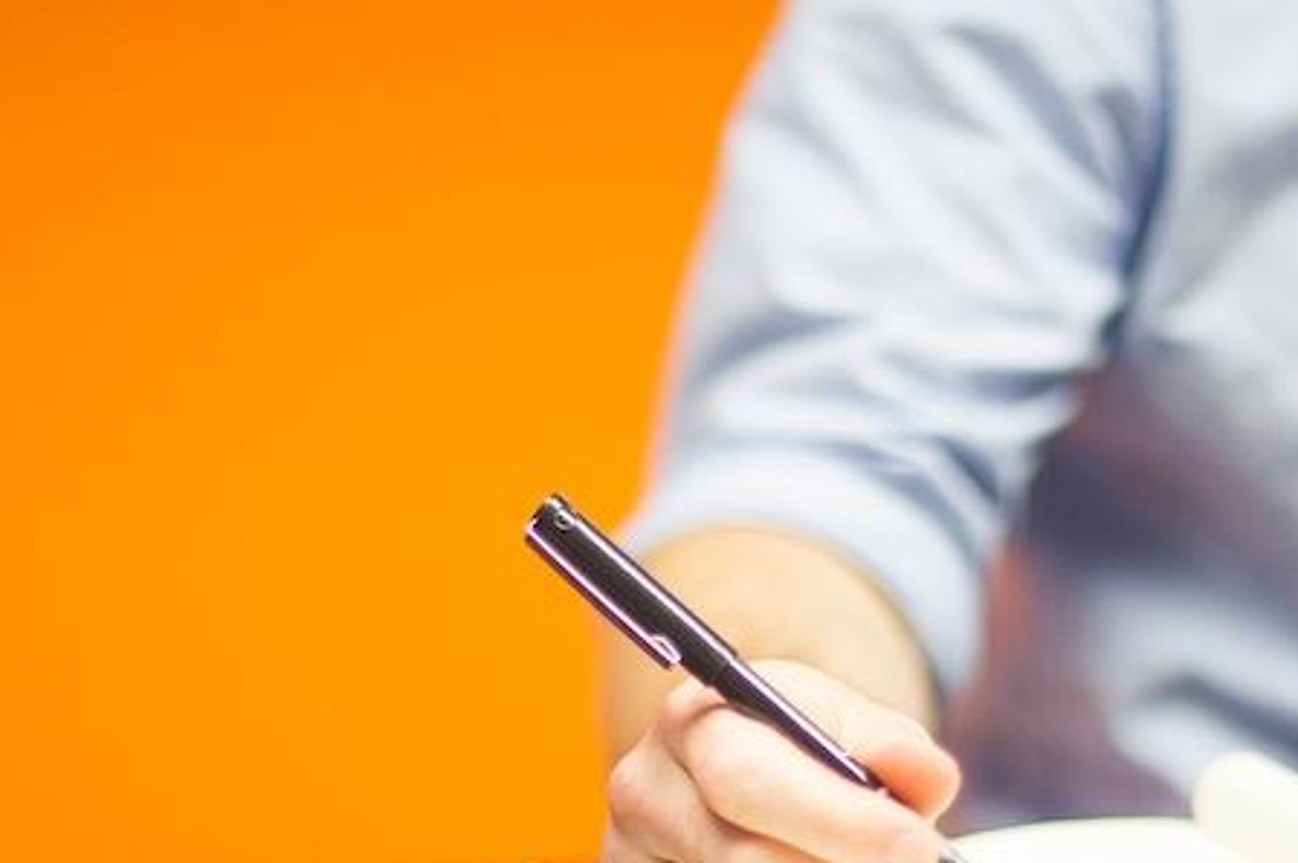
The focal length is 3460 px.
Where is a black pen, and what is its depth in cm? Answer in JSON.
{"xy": [719, 670], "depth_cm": 72.4}
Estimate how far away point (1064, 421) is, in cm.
113.6
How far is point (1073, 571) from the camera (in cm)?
115.5
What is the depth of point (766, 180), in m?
1.105
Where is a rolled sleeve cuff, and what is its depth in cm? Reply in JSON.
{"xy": [841, 528], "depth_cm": 99.8}
